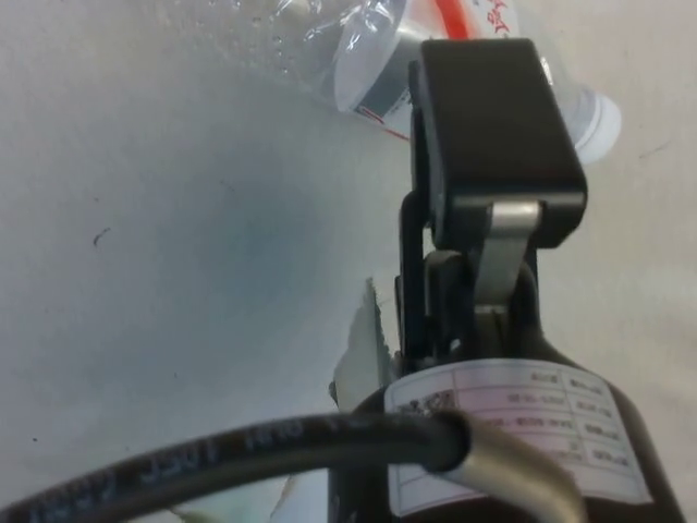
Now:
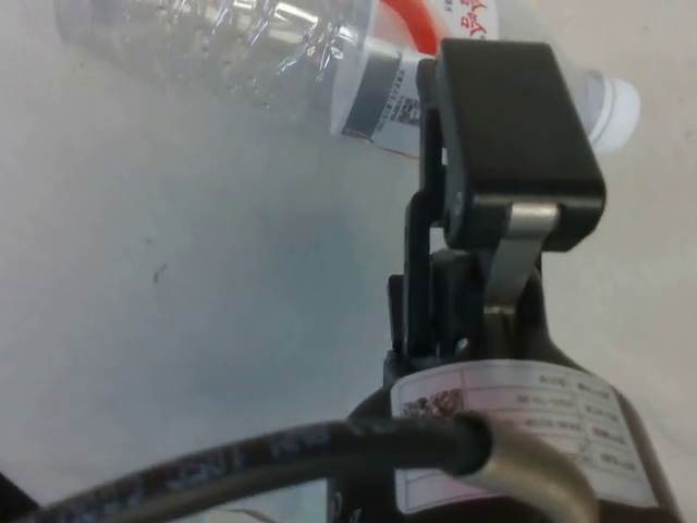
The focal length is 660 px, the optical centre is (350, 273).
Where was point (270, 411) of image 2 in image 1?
[194, 391]
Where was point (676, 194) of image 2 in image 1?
[620, 211]
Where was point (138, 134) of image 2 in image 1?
[111, 82]
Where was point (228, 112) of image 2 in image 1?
[214, 73]
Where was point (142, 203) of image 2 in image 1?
[99, 157]
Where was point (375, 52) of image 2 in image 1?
[407, 33]
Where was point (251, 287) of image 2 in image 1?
[200, 259]
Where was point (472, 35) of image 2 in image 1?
[495, 31]
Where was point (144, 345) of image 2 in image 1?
[69, 312]
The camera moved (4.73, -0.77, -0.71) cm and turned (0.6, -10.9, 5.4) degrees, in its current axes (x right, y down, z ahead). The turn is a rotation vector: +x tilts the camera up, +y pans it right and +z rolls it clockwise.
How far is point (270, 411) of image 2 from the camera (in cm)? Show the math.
Match in image 1: (194, 391)
Lens distortion: small
With the camera's turn undone = (194, 391) rotated by (-0.6, 10.9, -5.4) degrees = (334, 403)
Parallax in x = 334 - 270 = 64 px
Pixels from centre = 334 - 350 = -16 px
Depth = (focal length · move right - pixels from centre · move ahead) / parallax = (660 · 4.73 - (-16) · (-0.71)) / 64 = (3121.8 - 11.36) / 64 = 3110.44 / 64 = 48.6 cm
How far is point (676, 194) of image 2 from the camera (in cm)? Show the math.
Match in image 1: (620, 211)
Lens distortion: small
With the camera's turn undone = (620, 211) rotated by (-0.6, 10.9, -5.4) degrees = (773, 178)
Parallax in x = 773 - 676 = 97 px
Pixels from centre = 773 - 350 = 423 px
Depth = (focal length · move right - pixels from centre · move ahead) / parallax = (660 · 4.73 - 423 · (-0.71)) / 97 = (3121.8 - (-300.33)) / 97 = 3422.13 / 97 = 35.3 cm
